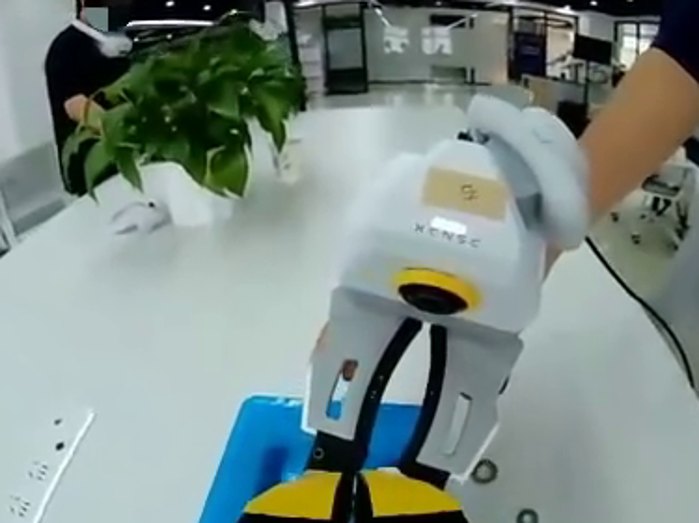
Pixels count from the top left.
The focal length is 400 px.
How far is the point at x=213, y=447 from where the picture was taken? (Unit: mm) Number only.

270

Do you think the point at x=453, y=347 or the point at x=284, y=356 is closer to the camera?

point at x=453, y=347

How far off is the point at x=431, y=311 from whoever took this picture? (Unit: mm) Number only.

130

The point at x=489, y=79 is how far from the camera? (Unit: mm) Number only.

5688

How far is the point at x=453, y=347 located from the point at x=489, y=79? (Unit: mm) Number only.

6692

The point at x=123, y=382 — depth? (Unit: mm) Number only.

333

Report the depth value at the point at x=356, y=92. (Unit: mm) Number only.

6194

